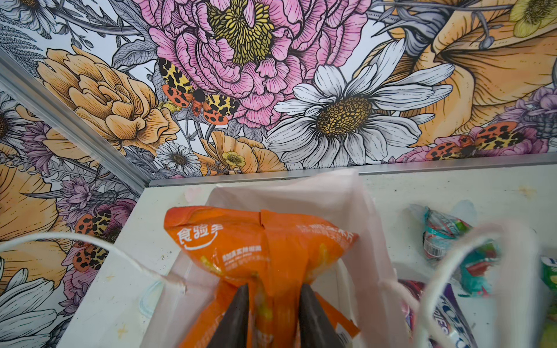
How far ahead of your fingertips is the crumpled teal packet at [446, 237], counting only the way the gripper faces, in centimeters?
Around 15.8 centimeters
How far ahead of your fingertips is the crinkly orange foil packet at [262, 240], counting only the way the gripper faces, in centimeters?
Around 0.9 centimeters
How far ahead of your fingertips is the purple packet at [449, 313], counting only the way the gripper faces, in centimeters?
Around 9.0 centimeters
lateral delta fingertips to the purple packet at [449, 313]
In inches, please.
9.0 inches right
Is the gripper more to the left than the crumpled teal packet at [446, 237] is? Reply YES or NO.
YES
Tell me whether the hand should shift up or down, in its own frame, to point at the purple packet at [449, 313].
Down
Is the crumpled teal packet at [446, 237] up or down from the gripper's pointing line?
Down
